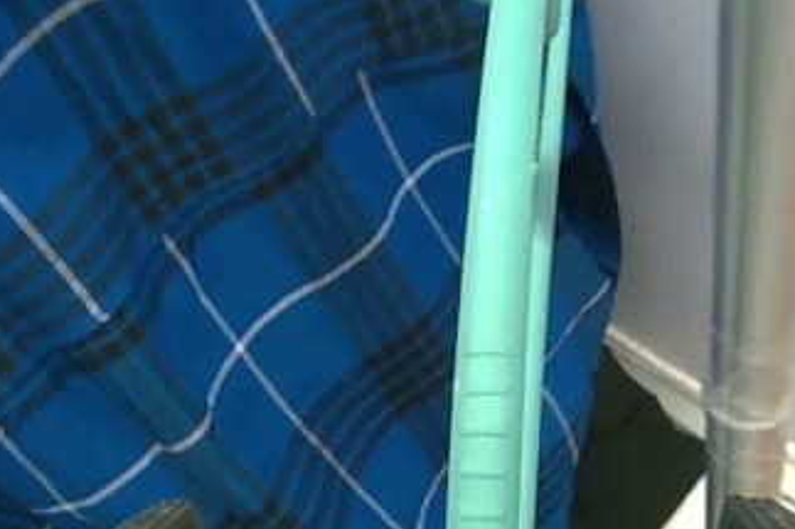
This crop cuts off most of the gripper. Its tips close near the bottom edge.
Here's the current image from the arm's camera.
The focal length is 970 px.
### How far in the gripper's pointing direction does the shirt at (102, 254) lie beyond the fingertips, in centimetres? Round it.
Around 18 cm.

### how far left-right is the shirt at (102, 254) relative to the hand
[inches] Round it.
5 in left.

